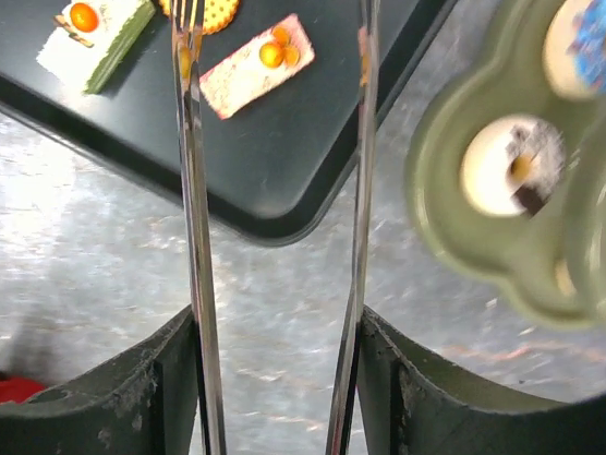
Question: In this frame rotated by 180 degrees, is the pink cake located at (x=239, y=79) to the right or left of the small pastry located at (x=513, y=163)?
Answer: right

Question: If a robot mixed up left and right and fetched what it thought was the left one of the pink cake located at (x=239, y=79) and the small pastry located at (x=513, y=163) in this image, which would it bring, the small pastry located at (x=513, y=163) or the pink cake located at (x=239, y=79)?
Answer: the small pastry

